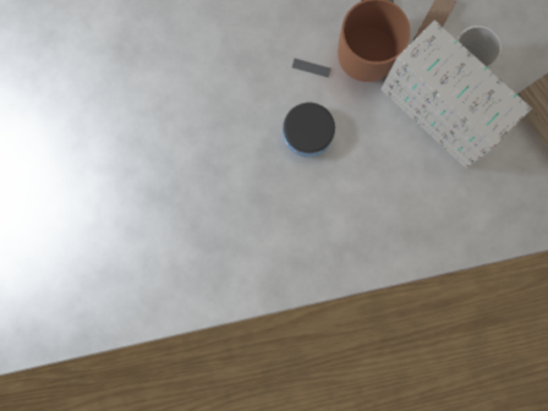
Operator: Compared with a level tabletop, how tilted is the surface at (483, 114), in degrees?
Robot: 0°.
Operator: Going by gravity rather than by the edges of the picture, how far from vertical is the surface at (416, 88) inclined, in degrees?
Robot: 0°.
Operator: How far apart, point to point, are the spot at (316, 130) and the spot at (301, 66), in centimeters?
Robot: 12 cm.
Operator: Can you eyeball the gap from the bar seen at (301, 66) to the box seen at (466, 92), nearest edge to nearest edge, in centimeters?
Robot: 9 cm.
